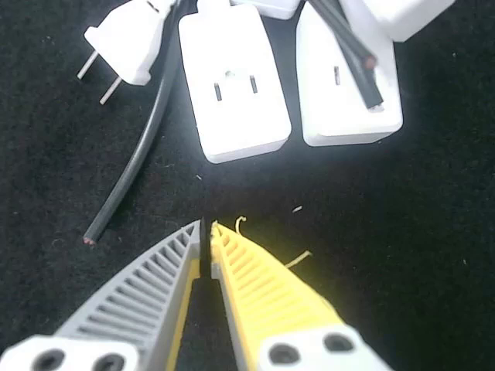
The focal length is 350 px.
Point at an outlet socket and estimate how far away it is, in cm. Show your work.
Position in the image: (232, 90)
Opposite edges: (189, 88), (276, 68)
Apparent size = √((276 − 189)² + (88 − 68)²) = 89 px
Physical size ≈ 3.1 cm
Depth = focal length × physical size ÷ apparent size = 350 × 3.1 ÷ 89 = 12.2 cm
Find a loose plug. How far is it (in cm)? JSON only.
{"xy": [128, 42], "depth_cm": 12.1}
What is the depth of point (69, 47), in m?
0.135
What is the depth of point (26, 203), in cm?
13.0
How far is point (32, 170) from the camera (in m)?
0.131
